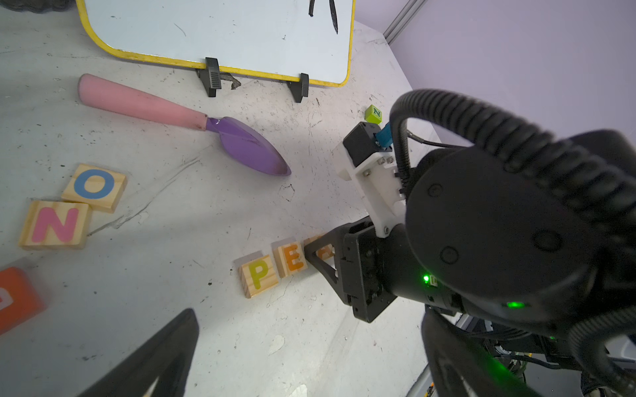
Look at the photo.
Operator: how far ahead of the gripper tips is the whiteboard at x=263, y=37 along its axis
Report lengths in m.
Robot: The whiteboard at x=263, y=37: 0.292 meters.
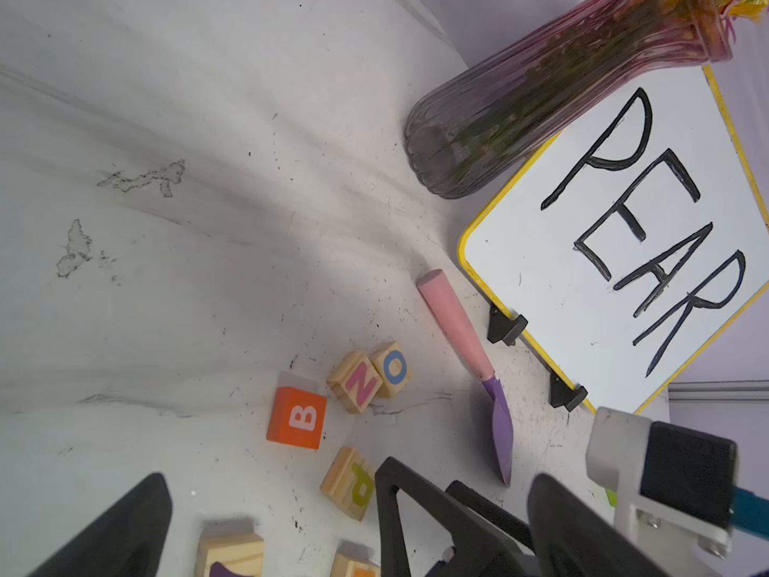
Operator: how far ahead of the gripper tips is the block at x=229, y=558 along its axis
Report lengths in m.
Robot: The block at x=229, y=558: 0.040 meters.
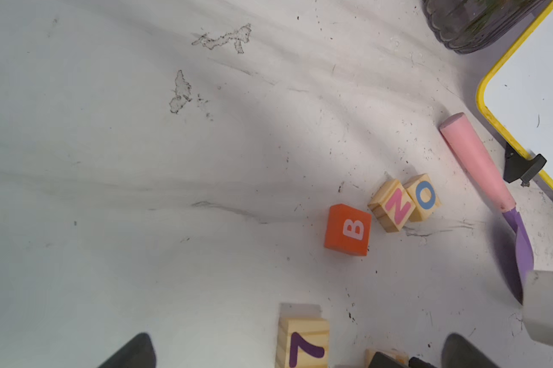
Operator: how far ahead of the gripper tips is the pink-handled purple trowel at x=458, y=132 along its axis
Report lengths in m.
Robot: The pink-handled purple trowel at x=458, y=132: 0.211 meters.
